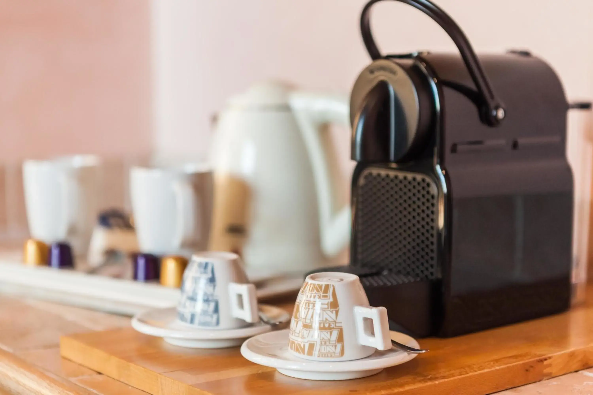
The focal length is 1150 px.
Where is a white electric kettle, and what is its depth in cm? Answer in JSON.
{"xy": [279, 180], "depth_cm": 123.5}
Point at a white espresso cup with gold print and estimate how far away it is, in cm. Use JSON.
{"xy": [335, 320], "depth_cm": 85.4}
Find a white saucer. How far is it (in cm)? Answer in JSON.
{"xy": [321, 370], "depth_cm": 84.1}
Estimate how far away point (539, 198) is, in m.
1.02
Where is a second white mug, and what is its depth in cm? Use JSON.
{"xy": [171, 208], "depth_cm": 119.6}
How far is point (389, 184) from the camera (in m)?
1.01
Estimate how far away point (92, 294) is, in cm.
112.2
